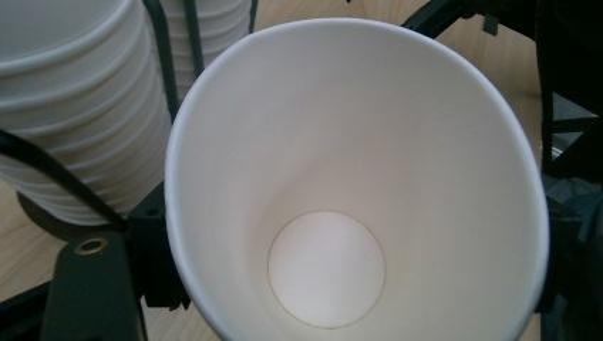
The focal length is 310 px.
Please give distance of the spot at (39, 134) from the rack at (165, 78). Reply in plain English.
Roughly 7 cm.

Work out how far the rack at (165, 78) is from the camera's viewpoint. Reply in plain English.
The camera is 17 cm from the rack at (165, 78).

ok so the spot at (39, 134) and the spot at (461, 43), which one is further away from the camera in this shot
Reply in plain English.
The spot at (461, 43) is farther.

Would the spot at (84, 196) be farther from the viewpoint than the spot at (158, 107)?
No

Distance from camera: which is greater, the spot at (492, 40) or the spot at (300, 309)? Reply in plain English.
The farther one is the spot at (492, 40).

